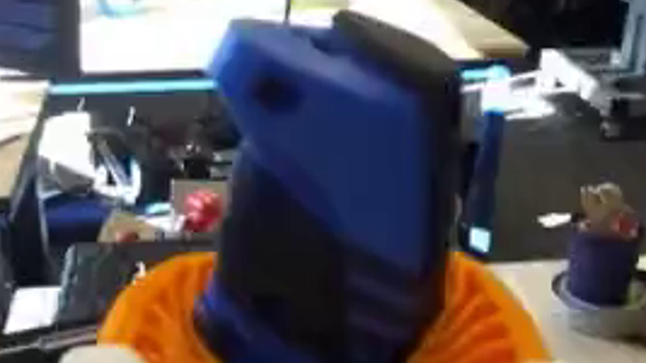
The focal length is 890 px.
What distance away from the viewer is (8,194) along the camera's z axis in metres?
1.492

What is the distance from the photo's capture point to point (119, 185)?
2.810 metres

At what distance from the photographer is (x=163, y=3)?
2923 millimetres

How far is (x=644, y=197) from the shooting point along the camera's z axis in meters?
3.496

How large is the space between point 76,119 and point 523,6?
301.8 cm

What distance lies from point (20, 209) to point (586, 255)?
1310 mm

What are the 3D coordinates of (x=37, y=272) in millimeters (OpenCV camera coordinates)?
(-626, 199, 1916)

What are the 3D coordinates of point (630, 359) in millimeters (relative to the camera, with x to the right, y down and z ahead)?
(312, 182, 901)

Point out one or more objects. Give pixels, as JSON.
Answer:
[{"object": "screwdriver", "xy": [327, 219]}]

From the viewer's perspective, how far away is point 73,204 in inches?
102.93

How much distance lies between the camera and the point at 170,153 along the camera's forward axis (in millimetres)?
2859

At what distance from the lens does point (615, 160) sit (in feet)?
12.672

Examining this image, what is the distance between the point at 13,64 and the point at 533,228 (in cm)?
210.8

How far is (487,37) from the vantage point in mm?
2711
